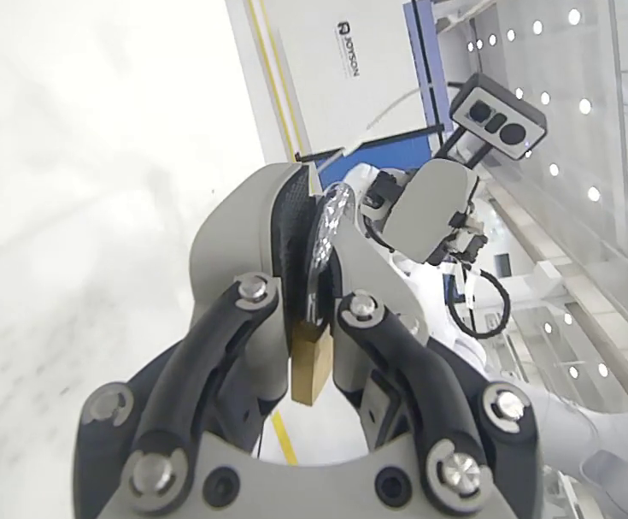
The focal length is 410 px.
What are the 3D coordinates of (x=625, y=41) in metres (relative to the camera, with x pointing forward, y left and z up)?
(6.923, -5.900, 4.052)

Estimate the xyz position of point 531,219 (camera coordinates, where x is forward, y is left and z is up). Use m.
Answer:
(8.583, -4.662, 0.843)

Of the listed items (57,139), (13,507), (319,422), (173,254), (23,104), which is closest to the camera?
(13,507)

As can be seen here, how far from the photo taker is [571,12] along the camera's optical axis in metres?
6.993

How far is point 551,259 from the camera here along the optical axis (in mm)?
7854

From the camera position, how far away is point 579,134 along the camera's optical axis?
25.666 ft

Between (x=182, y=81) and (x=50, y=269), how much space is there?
0.289 metres

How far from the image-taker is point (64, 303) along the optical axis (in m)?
0.281

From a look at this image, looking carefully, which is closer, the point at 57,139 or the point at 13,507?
the point at 13,507

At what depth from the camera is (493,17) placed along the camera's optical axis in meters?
8.446

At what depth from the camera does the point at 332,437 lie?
131.54 inches

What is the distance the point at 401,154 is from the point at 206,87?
2.780 m

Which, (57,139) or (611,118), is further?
(611,118)

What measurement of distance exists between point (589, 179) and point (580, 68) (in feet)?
7.157

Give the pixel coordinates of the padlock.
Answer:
(311, 368)

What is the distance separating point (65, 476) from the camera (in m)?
0.270

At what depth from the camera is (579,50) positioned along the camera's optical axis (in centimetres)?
725.5

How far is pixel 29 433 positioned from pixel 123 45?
32.5cm
